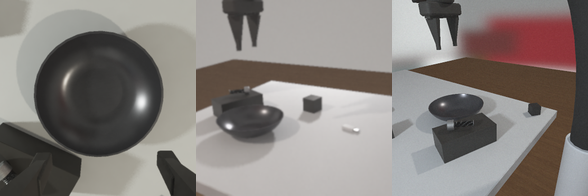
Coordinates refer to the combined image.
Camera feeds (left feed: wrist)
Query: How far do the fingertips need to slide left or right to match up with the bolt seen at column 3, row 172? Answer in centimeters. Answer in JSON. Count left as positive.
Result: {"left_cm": 13.1}
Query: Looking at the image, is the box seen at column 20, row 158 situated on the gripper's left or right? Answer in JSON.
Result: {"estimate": "left"}
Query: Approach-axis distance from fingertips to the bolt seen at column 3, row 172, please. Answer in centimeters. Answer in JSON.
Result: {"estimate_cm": 14.5}
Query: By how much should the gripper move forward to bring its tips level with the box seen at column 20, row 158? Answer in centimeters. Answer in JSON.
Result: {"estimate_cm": 16.8}
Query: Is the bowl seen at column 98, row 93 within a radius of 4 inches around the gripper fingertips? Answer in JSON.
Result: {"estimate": false}
